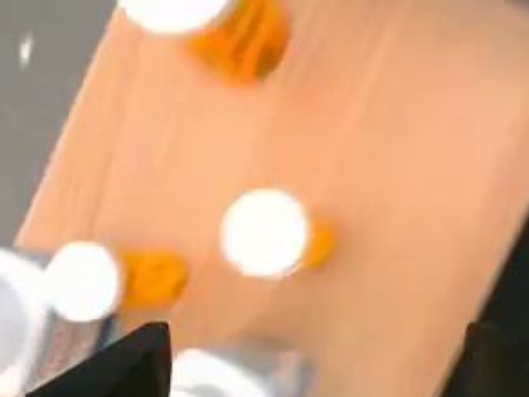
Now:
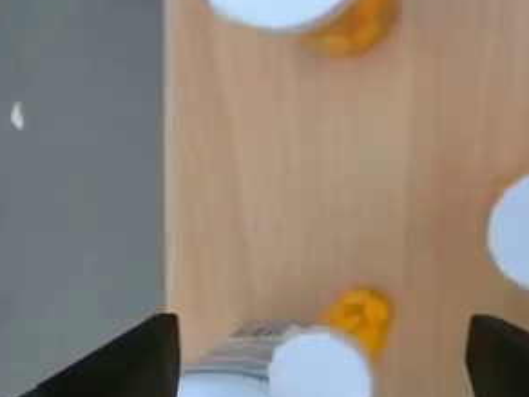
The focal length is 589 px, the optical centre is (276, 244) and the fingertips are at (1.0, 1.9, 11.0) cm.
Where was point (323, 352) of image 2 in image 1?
[91, 259]
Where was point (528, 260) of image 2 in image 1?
[242, 249]
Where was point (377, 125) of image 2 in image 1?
[229, 144]
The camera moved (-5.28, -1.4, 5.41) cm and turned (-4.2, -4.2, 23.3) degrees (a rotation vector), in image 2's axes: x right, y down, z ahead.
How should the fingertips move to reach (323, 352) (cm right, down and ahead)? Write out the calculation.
In image 1: (91, 259)
Lens distortion: small
Corrected for the turn = (91, 259) rotated by (4.2, 4.2, -23.3) degrees = (149, 279)
Shift in x = 149 − 323 = -174 px
Pixels from centre = 149 − 276 = -127 px
Depth = (focal length × move right − pixels from centre × move ahead) ÷ shift = (589 × (-5.28) − (-127) × 5.41) ÷ (-174) = (-3109.92 − (-687.07)) ÷ (-174) = -2422.85 ÷ (-174) = 13.9 cm
Right of the camera = (x − centre x) × depth ÷ focal length = (323 − 276) × 13.9 ÷ 589 = 1.1 cm
Down from the camera = (y − centre y) × depth ÷ focal length = (352 − 244) × 13.9 ÷ 589 = 2.5 cm
From the fingertips = (right, down, depth) − fingertips = (1.1, 2.5, 13.9) − (1.0, 1.9, 11.0) = (0.1, 0.6, 2.9) cm
Between the fingers? no
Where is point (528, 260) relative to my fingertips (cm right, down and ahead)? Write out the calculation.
In image 1: (242, 249)
Lens distortion: small
Corrected for the turn = (242, 249) rotated by (4.2, 4.2, -23.3) degrees = (280, 211)
Shift in x = 280 − 528 = -248 px
Pixels from centre = 280 − 276 = 4 px
Depth = (focal length × move right − pixels from centre × move ahead) ÷ shift = (589 × (-5.28) − 4 × 5.41) ÷ (-248) = (-3109.92 − 21.64) ÷ (-248) = -3131.56 ÷ (-248) = 12.6 cm
Right of the camera = (x − centre x) × depth ÷ focal length = (528 − 276) × 12.6 ÷ 589 = 5.4 cm
Down from the camera = (y − centre y) × depth ÷ focal length = (260 − 244) × 12.6 ÷ 589 = 0.3 cm
From the fingertips = (right, down, depth) − fingertips = (5.4, 0.3, 12.6) − (1.0, 1.9, 11.0) = (4.4, -1.6, 1.6) cm
Between the fingers? no
